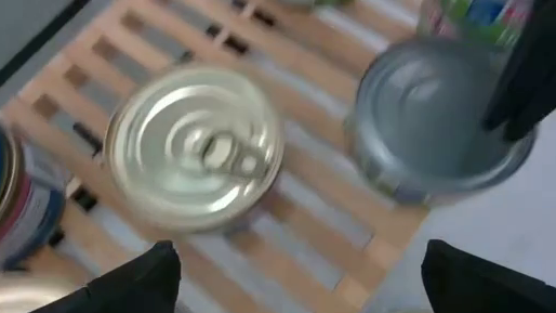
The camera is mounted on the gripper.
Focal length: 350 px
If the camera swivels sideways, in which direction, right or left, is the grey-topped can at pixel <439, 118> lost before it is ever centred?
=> left
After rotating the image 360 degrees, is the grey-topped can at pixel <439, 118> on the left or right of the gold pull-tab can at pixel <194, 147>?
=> right
